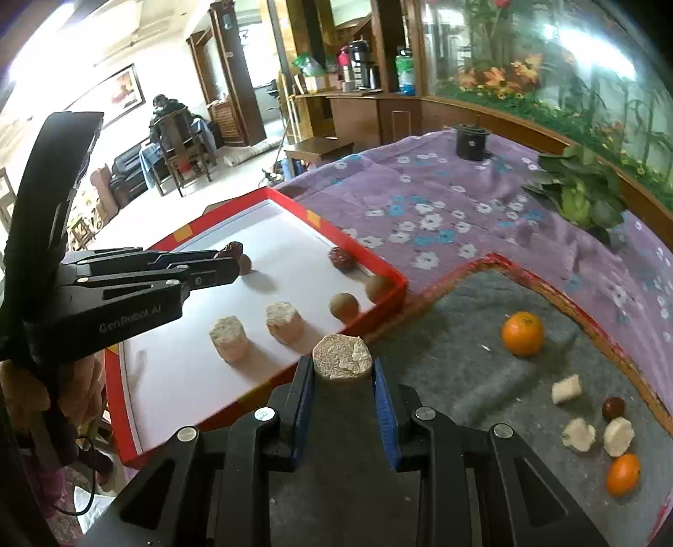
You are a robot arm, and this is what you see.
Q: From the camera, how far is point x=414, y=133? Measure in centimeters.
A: 121.5 centimeters.
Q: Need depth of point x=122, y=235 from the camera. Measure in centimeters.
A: 213.7 centimeters.
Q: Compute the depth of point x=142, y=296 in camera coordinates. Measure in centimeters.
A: 8.3 centimeters.
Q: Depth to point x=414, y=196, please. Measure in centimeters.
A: 31.4 centimeters.
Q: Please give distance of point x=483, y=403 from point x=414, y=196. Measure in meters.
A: 0.266 meters.
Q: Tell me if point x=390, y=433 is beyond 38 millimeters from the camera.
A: Yes.
